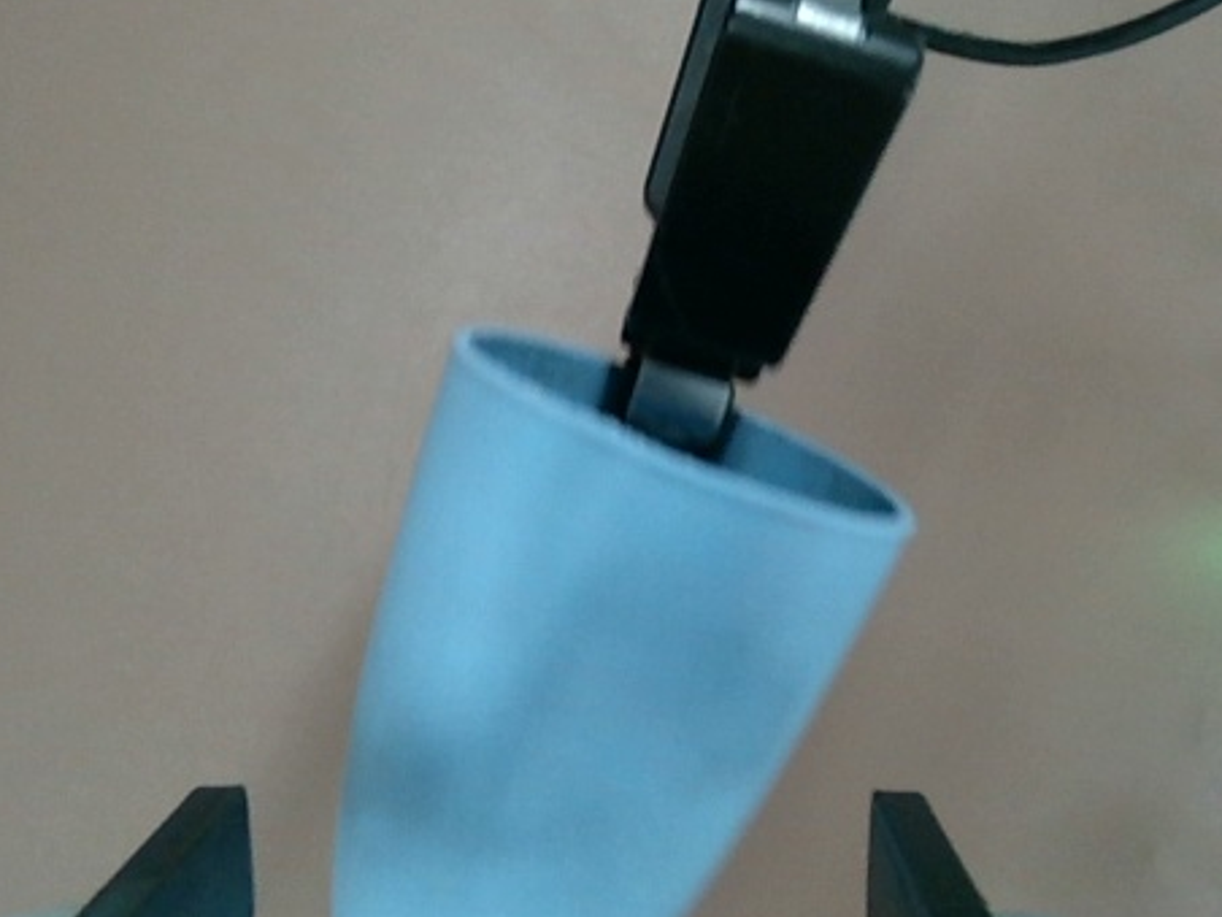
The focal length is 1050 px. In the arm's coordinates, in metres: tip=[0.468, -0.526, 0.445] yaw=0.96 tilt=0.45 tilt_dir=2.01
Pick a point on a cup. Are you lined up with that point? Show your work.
Cup: at (593, 747)
Where the gripper would land: (490, 829)
Error right in the image ≈ 0.022 m
Error up in the image ≈ 0.019 m
Image right, in the arm's axes = (cos(yaw), sin(yaw)) = (cos(0.96), sin(0.96)) = (0.574, 0.819)
Image up, in the arm's axes = (-sin(yaw), cos(yaw)) = (-0.819, 0.574)
Move = error right × image right + error up × image up = 0.022 × (0.574, 0.819) + 0.019 × (-0.819, 0.574) = (-0.003, 0.029) m
New position = tip + move = (0.468, -0.526) + (-0.003, 0.029) = (0.465, -0.497) m
Distance to move = √((-0.003)² + 0.029²) = 0.029 m
Lined up (within 0.02 m)? 0.029 ≥ 0.02, so no
